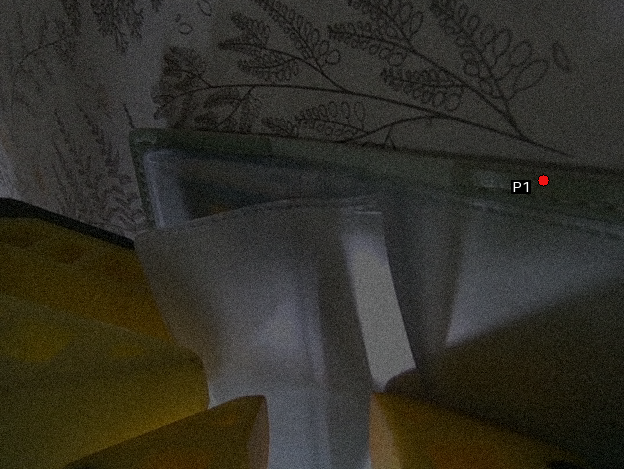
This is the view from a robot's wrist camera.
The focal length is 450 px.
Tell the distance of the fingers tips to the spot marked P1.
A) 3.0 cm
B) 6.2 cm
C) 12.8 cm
B)
